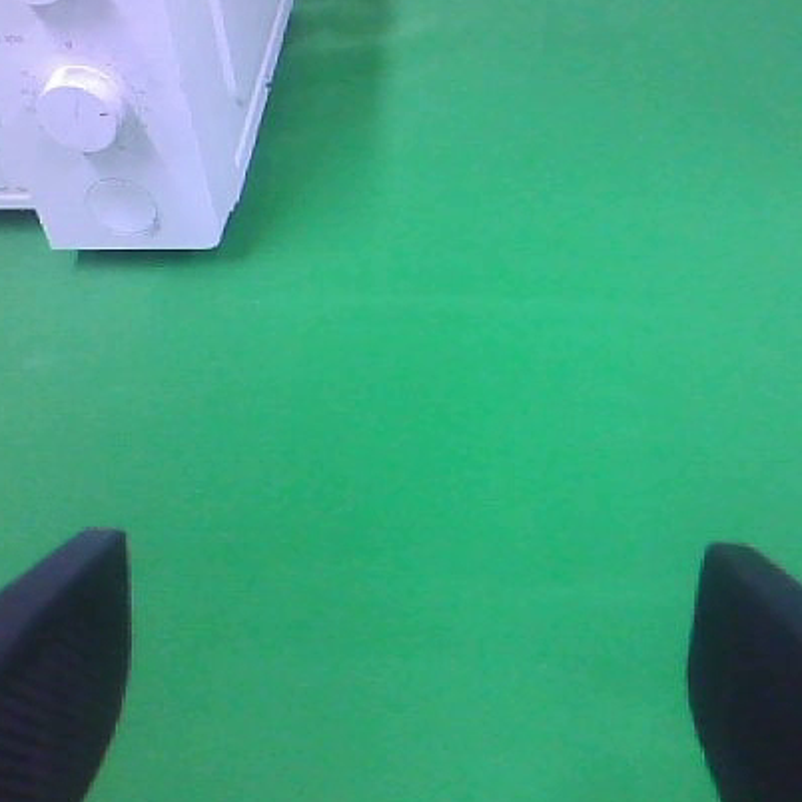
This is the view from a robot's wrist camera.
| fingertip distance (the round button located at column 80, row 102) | 0.40 m. |
